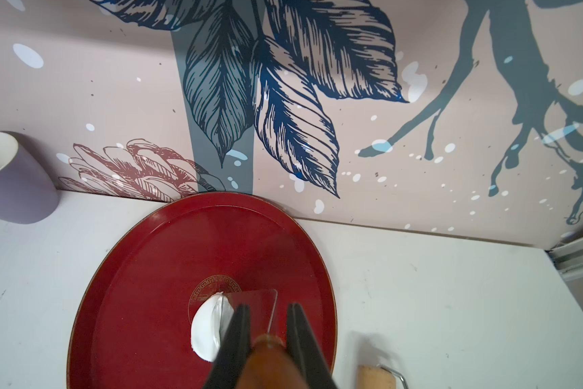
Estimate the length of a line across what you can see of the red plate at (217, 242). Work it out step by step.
Actual size ~ 30.3 cm
Edge pixels: (84, 293), (331, 288)
Size in pixels = sqrt((331 - 84)**2 + (293 - 288)**2) = 247 px
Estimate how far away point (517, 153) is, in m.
0.297
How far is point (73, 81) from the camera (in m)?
0.249
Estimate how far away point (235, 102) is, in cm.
26.1
